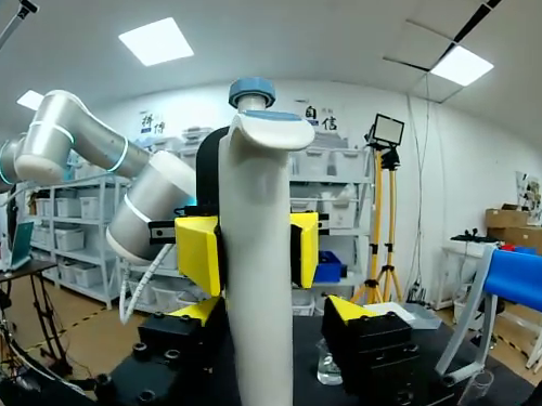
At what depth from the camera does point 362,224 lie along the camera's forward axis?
2.130m

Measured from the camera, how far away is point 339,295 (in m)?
2.025

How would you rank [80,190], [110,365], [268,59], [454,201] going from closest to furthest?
[110,365]
[268,59]
[454,201]
[80,190]

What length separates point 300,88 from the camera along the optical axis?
2.379m

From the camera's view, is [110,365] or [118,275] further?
[118,275]

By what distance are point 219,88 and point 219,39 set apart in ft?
2.550

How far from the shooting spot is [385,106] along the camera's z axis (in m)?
2.322

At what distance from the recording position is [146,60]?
5.821 ft

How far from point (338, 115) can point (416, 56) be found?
3.731 feet

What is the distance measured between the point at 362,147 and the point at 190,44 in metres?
2.077

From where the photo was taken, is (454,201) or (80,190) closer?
(454,201)

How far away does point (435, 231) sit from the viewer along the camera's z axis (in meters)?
2.210

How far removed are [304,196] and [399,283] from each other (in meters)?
1.493

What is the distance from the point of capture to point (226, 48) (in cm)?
182.9

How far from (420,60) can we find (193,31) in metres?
2.178

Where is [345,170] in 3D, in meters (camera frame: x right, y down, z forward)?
(0.603, -0.270, 1.789)

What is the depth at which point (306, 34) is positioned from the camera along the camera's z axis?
1.609 meters

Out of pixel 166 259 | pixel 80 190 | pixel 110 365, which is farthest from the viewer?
pixel 80 190

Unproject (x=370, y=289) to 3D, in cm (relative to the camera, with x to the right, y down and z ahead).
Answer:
(77.3, 66.9, 157.3)

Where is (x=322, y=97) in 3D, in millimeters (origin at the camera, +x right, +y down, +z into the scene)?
(573, -1200, 2361)

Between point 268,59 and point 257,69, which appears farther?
point 257,69

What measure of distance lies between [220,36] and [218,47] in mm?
169

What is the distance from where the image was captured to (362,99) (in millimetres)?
2340
